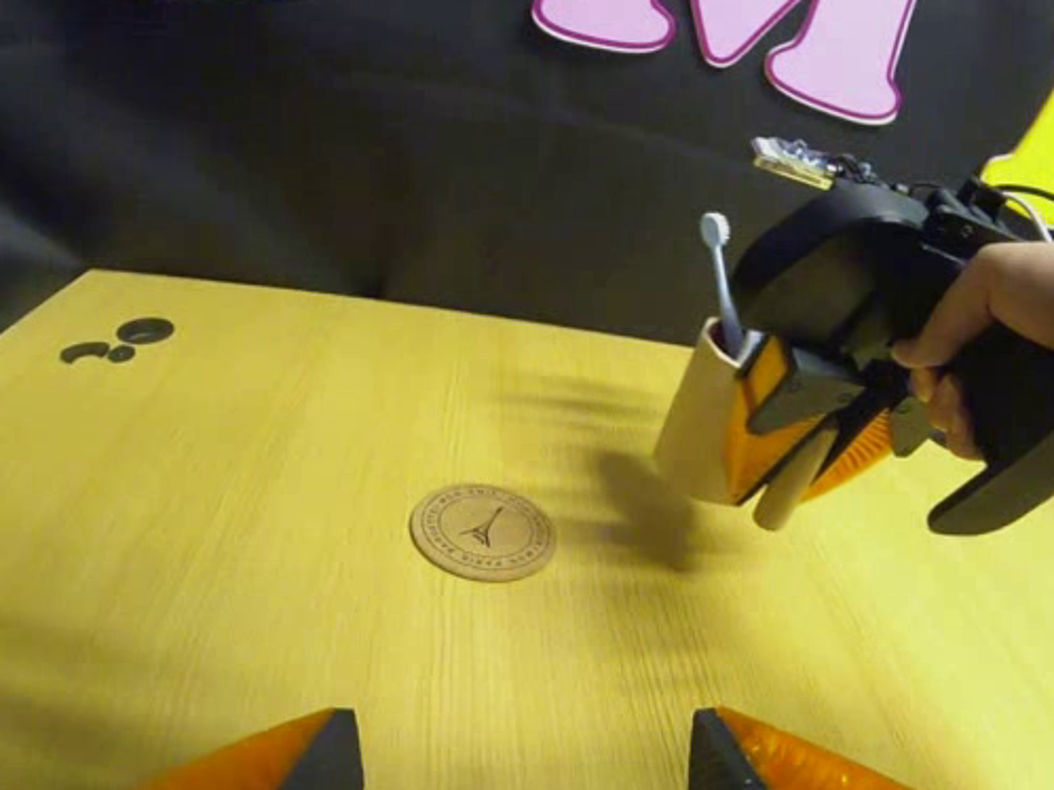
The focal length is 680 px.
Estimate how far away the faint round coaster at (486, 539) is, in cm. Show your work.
Physical size ~ 8.6 cm
Edges: (412, 532), (552, 532)
Apparent size = 552 - 412 = 140 px
Depth = focal length * physical size / apparent size = 680 * 8.6 / 140 = 41.8 cm
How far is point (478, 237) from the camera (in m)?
0.599
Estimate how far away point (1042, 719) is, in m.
0.321
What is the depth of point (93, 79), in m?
0.427
